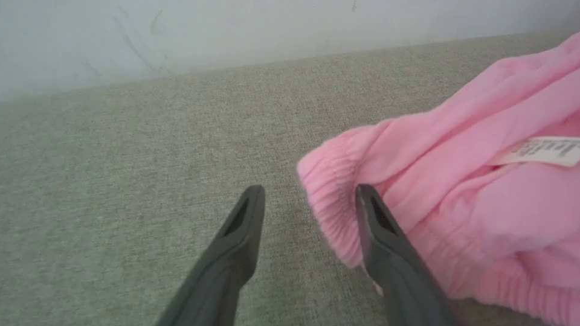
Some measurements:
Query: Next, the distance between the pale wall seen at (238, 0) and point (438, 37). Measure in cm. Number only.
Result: 25.7
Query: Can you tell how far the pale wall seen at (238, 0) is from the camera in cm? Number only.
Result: 30.8
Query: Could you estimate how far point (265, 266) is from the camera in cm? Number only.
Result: 12.1
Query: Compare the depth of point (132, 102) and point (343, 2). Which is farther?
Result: point (343, 2)
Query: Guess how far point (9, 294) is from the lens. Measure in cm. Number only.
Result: 12.8
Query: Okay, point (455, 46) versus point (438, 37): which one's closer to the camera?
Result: point (455, 46)
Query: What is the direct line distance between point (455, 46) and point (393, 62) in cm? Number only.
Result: 5.8
